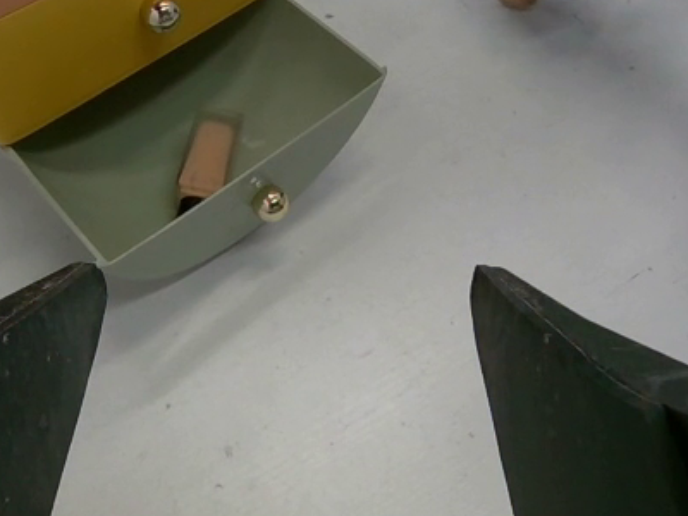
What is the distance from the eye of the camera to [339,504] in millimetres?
390

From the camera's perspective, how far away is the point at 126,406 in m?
0.401

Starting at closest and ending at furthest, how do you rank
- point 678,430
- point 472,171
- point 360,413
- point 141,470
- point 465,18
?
point 678,430, point 141,470, point 360,413, point 472,171, point 465,18

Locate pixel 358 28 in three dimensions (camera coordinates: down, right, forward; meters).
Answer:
(-0.200, 0.013, 0.577)

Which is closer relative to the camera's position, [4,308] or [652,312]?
[4,308]

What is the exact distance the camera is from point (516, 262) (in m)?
0.480

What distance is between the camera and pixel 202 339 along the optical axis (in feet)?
1.398

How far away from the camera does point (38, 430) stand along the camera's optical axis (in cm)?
11.7

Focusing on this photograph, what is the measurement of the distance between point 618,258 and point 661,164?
103 mm

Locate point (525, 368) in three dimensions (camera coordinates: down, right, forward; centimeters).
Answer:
(1.8, 3.0, 11.7)

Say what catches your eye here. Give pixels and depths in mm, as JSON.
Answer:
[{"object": "grey drawer", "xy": [322, 93], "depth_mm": 458}]

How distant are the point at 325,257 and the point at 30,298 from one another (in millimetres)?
350

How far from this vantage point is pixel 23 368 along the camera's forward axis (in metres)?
0.110

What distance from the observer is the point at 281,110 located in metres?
0.471

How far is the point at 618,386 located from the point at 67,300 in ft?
0.321

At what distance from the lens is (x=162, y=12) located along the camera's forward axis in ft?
1.200

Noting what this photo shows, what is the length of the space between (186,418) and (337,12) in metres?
0.371

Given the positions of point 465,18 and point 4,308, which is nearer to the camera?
point 4,308
